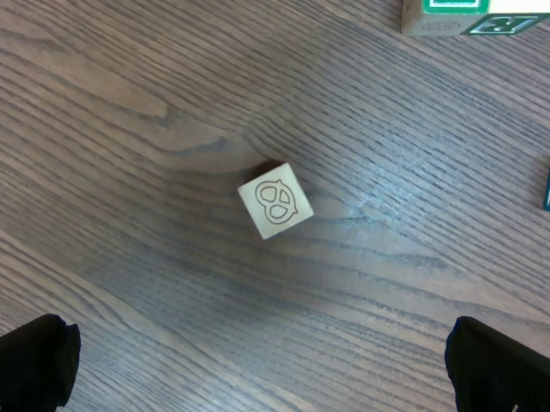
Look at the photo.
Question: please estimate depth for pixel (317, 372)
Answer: 23.2 centimeters

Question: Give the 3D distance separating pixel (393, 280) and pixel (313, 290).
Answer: 4.7 centimeters

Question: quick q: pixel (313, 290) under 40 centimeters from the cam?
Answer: yes

